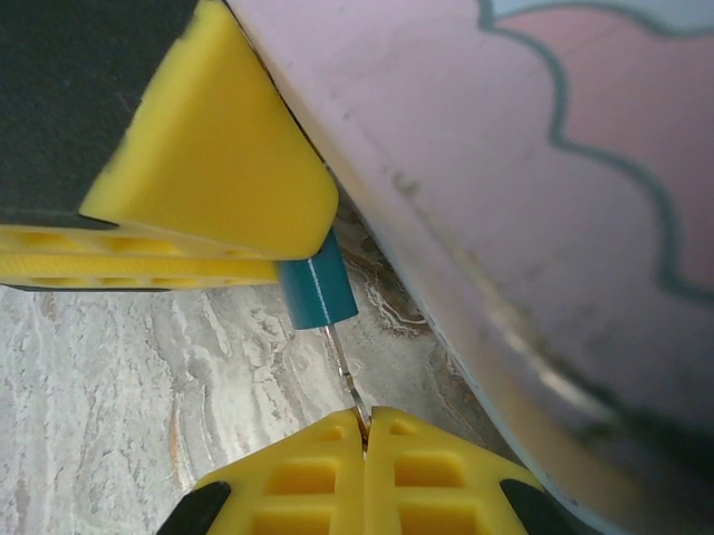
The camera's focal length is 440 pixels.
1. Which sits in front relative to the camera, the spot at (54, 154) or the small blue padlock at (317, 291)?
spot at (54, 154)
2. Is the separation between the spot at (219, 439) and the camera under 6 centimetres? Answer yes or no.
No
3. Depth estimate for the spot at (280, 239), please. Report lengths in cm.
7
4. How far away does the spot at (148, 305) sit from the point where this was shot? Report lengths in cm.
16
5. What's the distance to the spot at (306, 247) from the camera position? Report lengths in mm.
78
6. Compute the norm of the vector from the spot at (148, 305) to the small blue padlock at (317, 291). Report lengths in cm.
10
